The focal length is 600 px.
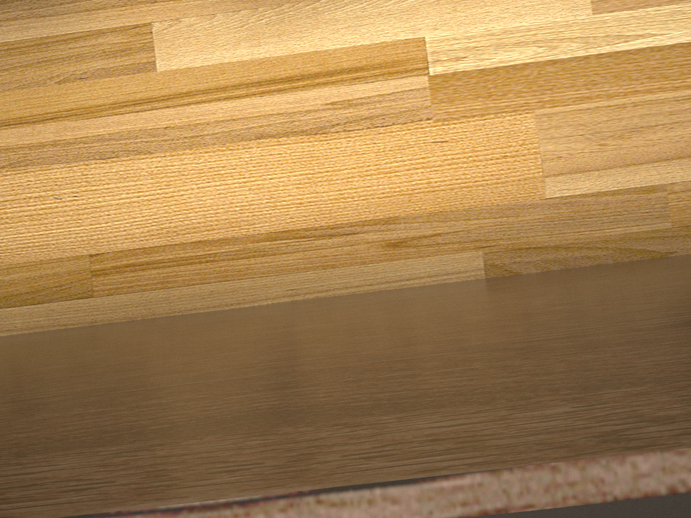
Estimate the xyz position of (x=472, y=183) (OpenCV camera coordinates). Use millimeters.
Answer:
(264, -106, 1247)

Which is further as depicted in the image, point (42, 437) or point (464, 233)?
point (464, 233)

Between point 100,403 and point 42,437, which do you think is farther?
point 100,403

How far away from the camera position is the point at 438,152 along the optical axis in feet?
4.10

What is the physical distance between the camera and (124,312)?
1264 mm

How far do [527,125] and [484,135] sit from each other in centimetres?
9

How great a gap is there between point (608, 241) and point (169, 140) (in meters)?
0.94

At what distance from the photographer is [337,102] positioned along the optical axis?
4.12 feet

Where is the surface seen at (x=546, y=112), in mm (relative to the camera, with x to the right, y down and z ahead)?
(418, -252, 1244)

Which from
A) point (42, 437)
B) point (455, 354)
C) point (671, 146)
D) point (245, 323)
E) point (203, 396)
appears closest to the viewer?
point (42, 437)

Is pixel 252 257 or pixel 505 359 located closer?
pixel 505 359

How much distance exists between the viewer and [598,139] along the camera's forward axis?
1.24m

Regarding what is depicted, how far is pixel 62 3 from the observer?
50.2 inches

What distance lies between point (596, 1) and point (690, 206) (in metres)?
0.47

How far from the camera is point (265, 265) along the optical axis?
49.5 inches

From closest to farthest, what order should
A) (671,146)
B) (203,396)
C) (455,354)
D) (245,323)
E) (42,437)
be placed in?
(42,437), (203,396), (455,354), (245,323), (671,146)

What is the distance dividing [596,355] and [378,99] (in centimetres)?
89

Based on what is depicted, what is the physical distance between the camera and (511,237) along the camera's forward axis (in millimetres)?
1244

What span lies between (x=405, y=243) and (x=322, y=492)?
993 mm

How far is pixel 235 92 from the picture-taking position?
1263 millimetres

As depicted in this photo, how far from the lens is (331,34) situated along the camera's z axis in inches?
49.6

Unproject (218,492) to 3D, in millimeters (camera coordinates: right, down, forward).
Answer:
(-60, 121, 281)

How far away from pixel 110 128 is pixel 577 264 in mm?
1021
